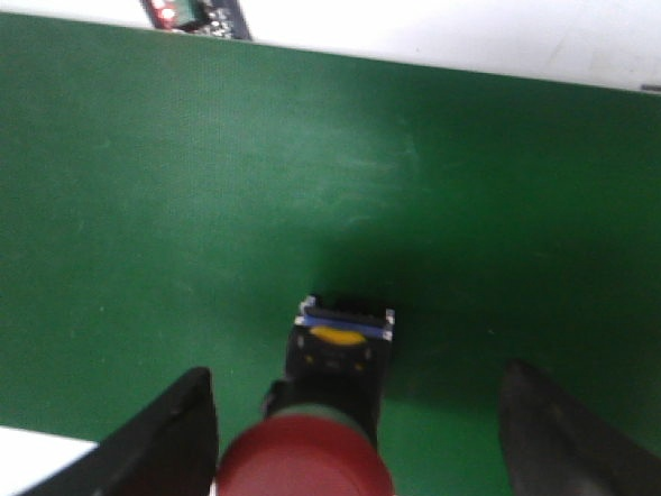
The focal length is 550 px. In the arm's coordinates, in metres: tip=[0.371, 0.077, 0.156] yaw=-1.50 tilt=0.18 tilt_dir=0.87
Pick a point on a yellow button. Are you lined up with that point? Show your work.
Yellow button: pixel (340, 337)
Going straight down, the gripper lands at: (384, 346)
Offset right in the image ~ -0.011 m
Offset up in the image ~ 0.003 m
Image right, in the arm's axes = (cos(yaw), sin(yaw)) = (cos(-1.50), sin(-1.50)) = (0.071, -0.997)
Image up, in the arm's axes = (-sin(yaw), cos(yaw)) = (0.997, 0.071)
Move = offset right * image right + offset up * image up = -0.011 * (0.071, -0.997) + 0.003 * (0.997, 0.071) = (0.002, 0.011) m
New position = tip + move = (0.371, 0.077) + (0.002, 0.011) = (0.373, 0.088) m
Length of the move = sqrt(0.002**2 + 0.011**2) = 0.011 m
Lined up (within 0.02 m)? 0.011 < 0.02, so yes
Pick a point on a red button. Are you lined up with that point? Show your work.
Red button: pixel (300, 477)
Going straight down, the gripper lands at: (384, 346)
Offset right in the image ~ -0.012 m
Offset up in the image ~ -0.009 m
Image right, in the arm's axes = (cos(yaw), sin(yaw)) = (cos(-1.50), sin(-1.50)) = (0.071, -0.997)
Image up, in the arm's axes = (-sin(yaw), cos(yaw)) = (0.997, 0.071)
Move = offset right * image right + offset up * image up = -0.012 * (0.071, -0.997) + (-0.009) * (0.997, 0.071) = (-0.010, 0.011) m
New position = tip + move = (0.371, 0.077) + (-0.010, 0.011) = (0.361, 0.088) m
Length of the move = sqrt((-0.010)**2 + 0.011**2) = 0.015 m
Lined up (within 0.02 m)? 0.015 < 0.02, so yes
